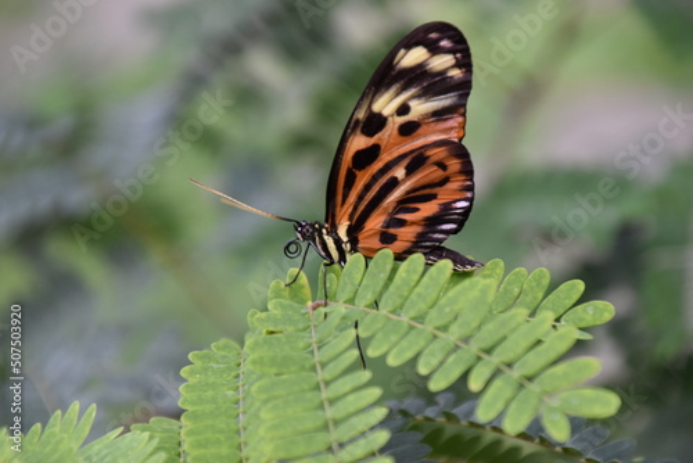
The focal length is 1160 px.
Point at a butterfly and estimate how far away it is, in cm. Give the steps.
Location: (399, 158)
Edge pixels: (344, 264), (455, 28)
Apparent size = sqrt((455 - 344)^2 + (264 - 28)^2) = 261 px
Real size: about 4.3 cm
Depth = focal length * real size / apparent size = 1160 * 4.3 / 261 = 19.1 cm
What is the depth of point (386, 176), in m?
0.19
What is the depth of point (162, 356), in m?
0.27
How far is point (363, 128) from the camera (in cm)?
18.9
